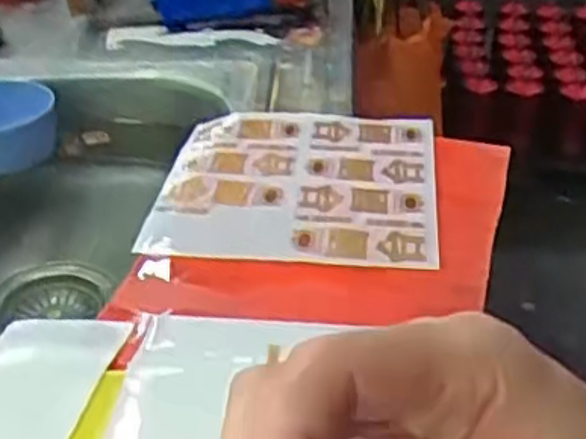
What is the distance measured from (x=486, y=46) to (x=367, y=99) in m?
1.178

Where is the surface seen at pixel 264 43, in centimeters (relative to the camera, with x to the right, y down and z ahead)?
(-3.0, -18.5, 89.6)

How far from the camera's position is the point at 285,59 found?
843 millimetres

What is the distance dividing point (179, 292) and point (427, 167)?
0.223 meters

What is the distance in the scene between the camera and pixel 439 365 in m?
0.195

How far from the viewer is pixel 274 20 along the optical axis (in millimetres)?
917

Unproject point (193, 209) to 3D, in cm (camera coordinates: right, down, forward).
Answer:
(-7.0, -0.7, 60.2)

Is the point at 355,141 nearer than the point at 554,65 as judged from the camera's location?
Yes

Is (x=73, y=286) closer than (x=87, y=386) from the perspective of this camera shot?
No

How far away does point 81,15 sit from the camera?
94.0cm

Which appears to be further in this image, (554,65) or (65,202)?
(554,65)

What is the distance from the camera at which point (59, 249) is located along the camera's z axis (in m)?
0.800

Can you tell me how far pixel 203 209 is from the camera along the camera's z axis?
1.965 feet

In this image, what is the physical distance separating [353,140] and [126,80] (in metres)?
0.267

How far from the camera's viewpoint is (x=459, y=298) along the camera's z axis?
517 mm

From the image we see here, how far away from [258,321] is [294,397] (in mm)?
317

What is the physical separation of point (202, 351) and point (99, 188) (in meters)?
0.384

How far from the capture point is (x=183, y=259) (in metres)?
0.542

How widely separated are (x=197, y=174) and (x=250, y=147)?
0.163 feet

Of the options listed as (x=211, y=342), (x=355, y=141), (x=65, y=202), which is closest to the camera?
(x=211, y=342)

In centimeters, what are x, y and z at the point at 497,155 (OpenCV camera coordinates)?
(15.9, -5.0, 66.7)

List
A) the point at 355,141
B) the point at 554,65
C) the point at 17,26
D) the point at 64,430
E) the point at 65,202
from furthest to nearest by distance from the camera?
the point at 554,65 > the point at 17,26 > the point at 65,202 > the point at 355,141 > the point at 64,430

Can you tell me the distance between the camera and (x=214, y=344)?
18.82 inches
